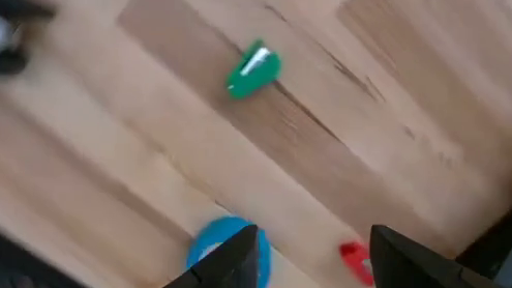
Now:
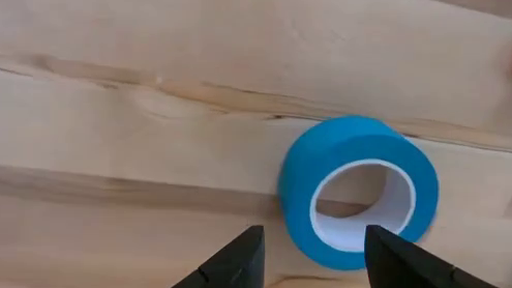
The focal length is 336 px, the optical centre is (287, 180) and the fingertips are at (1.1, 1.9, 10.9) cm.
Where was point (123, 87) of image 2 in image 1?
[154, 152]
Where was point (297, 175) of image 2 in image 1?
[209, 235]
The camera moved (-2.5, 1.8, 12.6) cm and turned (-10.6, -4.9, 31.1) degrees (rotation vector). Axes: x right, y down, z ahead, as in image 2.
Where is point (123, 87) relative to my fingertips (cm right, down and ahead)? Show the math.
Match in image 1: (154, 152)
Lens distortion: small
With the camera's turn undone = (154, 152) rotated by (10.6, 4.9, -31.1) degrees = (172, 158)
Disparity in y = 158 - 87 = 71 px
Pixels from centre = 158 - 180 = -22 px
Depth = (focal length · move down - pixels from centre · move ahead) / disparity = (336 · 1.8 - (-22) · 12.6) / 71 = (604.8 - (-277.2)) / 71 = 882 / 71 = 12.4 cm
Right of the camera = (x - centre x) · depth / focal length = (123 - 287) · 12.4 / 336 = -6.1 cm
Down from the camera = (y - centre y) · depth / focal length = (87 - 180) · 12.4 / 336 = -3.4 cm
From the fingertips = (right, down, depth) - fingertips = (-6.1, -3.4, 12.4) - (1.1, 1.9, 10.9) = (-7.2, -5.3, 1.5) cm
Is that point where the fingertips would close? no
